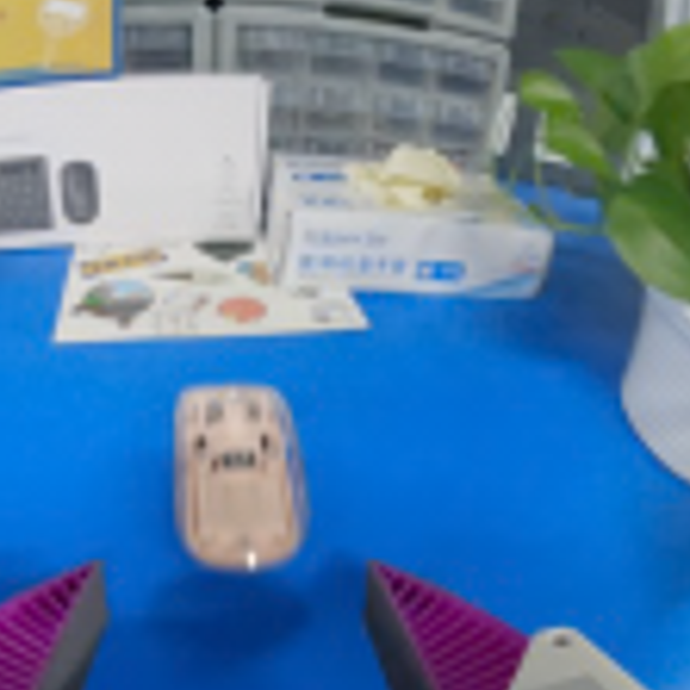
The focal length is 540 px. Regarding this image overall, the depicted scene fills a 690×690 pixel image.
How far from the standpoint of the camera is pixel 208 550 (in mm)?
208

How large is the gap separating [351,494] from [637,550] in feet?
0.568

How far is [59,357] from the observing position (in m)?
0.302

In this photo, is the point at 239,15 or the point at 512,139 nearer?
the point at 239,15

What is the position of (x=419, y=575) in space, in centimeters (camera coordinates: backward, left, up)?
(-23.2, -3.8, -10.3)

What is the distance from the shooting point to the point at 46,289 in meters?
0.358

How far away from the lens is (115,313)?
34.4 cm

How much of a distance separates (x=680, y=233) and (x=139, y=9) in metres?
0.416

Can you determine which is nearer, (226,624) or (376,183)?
(226,624)

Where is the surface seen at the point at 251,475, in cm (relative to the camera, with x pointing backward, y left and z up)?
(-23.5, 4.0, -5.8)

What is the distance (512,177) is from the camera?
73.2 centimetres

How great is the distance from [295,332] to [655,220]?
0.237 m

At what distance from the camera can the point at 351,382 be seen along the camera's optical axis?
0.331m

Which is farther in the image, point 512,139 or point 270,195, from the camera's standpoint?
point 512,139

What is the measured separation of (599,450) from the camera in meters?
0.321

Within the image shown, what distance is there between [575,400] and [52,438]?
0.332 meters

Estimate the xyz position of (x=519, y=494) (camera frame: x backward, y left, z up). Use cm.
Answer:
(-28.2, -9.9, -7.9)

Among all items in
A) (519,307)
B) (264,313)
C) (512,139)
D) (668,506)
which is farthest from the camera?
(512,139)

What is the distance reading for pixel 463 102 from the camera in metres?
0.495

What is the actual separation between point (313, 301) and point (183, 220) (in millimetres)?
132

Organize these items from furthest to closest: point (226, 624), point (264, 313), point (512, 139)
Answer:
point (512, 139)
point (264, 313)
point (226, 624)

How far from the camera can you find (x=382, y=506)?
26.0 cm

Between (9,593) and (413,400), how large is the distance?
0.242 metres
